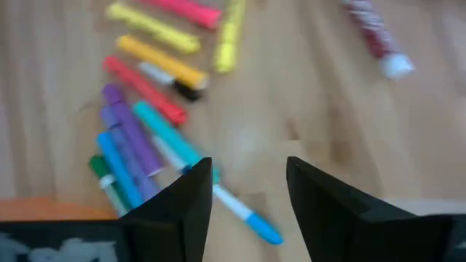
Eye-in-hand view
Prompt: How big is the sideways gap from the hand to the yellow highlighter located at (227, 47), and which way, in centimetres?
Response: left by 1.5

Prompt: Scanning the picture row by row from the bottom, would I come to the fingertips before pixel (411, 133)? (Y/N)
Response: Y

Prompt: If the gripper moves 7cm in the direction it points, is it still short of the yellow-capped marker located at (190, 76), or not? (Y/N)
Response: Y

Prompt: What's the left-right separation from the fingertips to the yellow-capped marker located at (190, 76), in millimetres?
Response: left by 54

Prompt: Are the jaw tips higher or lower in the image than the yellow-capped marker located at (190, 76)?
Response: lower

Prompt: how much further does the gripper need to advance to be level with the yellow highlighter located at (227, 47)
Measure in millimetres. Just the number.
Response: 160

